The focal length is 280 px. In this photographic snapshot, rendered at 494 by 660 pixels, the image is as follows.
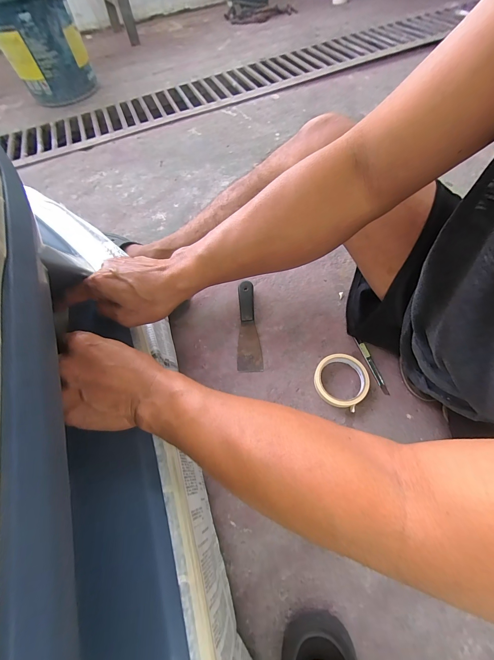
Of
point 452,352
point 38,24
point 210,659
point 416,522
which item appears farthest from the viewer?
point 38,24

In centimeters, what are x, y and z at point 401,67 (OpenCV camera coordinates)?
(57.6, -97.7, 102.6)

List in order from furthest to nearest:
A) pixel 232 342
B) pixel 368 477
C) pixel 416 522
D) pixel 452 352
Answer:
pixel 232 342
pixel 452 352
pixel 368 477
pixel 416 522

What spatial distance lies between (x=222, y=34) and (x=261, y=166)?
1588 millimetres

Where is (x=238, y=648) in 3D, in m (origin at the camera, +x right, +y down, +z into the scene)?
(-0.009, 0.366, 0.317)

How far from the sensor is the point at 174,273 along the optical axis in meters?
0.299

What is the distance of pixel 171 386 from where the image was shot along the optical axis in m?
0.248

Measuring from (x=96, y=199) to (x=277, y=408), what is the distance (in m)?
0.839

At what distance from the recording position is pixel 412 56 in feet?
3.496

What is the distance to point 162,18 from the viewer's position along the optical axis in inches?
66.37

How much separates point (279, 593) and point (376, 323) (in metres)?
0.431

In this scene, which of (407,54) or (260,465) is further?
(407,54)

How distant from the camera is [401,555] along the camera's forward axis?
138 mm

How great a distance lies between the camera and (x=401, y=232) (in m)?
0.395

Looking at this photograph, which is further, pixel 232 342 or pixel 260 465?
pixel 232 342

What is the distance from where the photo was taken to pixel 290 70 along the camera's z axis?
1.155m

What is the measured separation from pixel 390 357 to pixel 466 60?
0.431 m

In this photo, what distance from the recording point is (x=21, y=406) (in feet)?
0.449

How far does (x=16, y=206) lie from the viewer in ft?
0.634

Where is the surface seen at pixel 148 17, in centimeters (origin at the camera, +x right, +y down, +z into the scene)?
(-59.0, -187.3, 165.2)

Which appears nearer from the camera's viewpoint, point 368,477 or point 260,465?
point 368,477

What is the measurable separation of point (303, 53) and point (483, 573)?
1657 millimetres

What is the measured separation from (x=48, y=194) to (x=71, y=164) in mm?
143
